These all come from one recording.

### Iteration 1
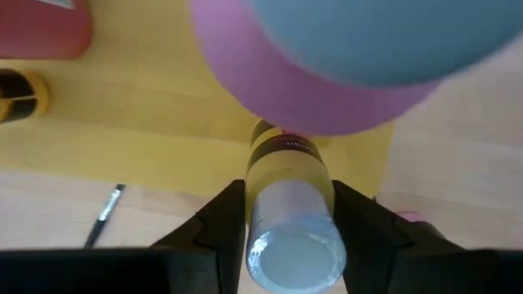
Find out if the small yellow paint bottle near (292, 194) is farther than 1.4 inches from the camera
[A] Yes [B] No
[A] Yes
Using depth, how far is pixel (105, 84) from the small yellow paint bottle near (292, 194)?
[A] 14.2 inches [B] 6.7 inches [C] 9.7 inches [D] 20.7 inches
[B] 6.7 inches
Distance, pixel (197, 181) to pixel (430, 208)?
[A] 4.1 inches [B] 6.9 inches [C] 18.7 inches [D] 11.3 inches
[B] 6.9 inches
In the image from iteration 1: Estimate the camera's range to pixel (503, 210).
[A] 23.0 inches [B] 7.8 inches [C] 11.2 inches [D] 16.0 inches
[B] 7.8 inches
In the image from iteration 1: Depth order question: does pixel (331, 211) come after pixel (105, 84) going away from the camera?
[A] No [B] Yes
[A] No

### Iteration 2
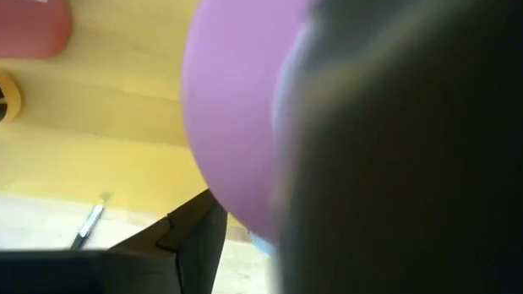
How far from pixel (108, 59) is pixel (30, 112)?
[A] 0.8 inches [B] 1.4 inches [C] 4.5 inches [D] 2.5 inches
[D] 2.5 inches
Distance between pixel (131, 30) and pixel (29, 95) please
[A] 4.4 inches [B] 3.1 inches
[B] 3.1 inches
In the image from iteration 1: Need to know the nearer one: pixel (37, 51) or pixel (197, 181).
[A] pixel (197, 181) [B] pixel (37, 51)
[B] pixel (37, 51)

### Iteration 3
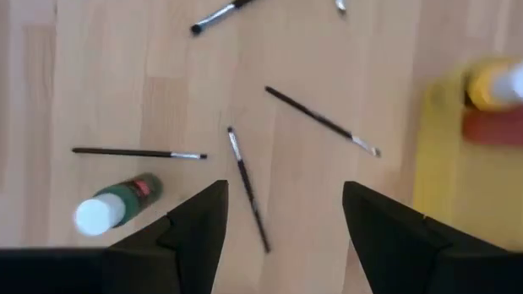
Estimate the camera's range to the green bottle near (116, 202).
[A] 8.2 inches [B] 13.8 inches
[A] 8.2 inches
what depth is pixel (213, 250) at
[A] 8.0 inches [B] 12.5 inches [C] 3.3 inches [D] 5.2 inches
[C] 3.3 inches

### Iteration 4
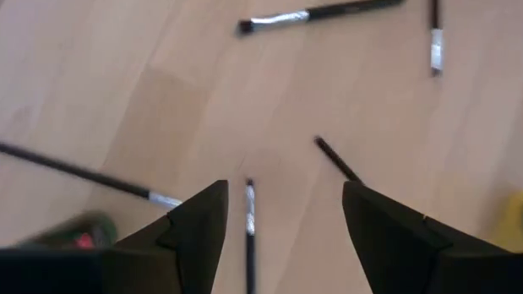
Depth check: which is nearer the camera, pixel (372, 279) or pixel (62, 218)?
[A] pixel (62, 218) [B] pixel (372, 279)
[B] pixel (372, 279)

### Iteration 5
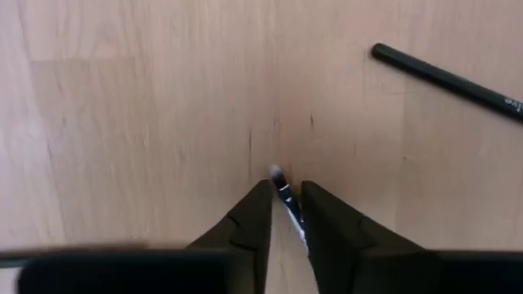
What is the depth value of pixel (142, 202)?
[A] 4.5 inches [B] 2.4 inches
[A] 4.5 inches
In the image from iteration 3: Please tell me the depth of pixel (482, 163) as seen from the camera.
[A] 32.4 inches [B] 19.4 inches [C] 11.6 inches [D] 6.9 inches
[C] 11.6 inches
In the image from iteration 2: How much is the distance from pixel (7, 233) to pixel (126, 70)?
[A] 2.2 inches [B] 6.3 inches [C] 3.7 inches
[B] 6.3 inches
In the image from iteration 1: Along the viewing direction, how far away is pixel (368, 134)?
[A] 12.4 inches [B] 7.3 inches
[B] 7.3 inches
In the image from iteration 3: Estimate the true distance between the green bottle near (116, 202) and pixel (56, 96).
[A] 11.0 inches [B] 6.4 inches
[B] 6.4 inches
